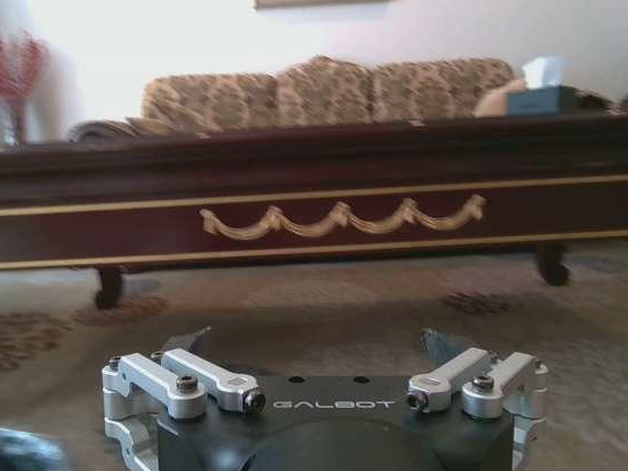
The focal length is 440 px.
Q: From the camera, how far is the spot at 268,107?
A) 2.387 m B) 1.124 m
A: A) 2.387 m
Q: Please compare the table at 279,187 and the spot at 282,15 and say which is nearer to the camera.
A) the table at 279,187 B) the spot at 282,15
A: A) the table at 279,187
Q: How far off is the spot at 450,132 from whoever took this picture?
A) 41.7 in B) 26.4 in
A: B) 26.4 in
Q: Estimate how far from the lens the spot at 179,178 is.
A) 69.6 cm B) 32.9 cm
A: A) 69.6 cm
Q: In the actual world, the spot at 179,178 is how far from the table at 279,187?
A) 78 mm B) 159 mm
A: B) 159 mm
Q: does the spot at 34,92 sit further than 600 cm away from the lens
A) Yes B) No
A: B) No
